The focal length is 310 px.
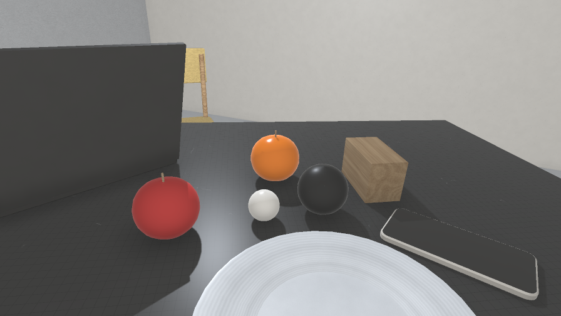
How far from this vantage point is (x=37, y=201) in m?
0.41

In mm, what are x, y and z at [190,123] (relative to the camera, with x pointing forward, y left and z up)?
(732, 214, 81)

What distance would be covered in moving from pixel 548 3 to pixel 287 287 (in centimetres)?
279.0

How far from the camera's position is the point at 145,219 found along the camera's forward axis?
0.32 m

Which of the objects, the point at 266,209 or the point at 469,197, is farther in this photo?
the point at 469,197

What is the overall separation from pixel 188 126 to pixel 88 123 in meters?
0.33

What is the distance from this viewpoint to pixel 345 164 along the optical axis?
0.51m

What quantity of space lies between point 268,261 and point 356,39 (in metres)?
2.63

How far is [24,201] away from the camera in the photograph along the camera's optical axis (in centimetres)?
39.2

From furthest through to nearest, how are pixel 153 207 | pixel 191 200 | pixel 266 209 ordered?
pixel 266 209
pixel 191 200
pixel 153 207

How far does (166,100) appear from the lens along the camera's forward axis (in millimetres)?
451

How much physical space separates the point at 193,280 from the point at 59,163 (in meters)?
0.24

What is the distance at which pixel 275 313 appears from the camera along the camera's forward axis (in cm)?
26.9

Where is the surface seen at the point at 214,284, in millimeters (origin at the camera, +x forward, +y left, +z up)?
(281, 60, -115)

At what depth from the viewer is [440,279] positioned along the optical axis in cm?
29.4

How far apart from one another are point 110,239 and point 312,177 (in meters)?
0.25

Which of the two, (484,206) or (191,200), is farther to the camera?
(484,206)

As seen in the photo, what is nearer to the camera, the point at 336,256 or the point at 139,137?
the point at 336,256

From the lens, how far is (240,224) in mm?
388

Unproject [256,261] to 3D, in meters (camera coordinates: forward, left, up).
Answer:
(0.313, 0.024, -0.104)

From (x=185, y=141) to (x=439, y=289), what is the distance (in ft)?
1.67

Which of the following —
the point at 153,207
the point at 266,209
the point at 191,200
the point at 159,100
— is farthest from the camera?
the point at 159,100

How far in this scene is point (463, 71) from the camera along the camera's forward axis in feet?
7.91
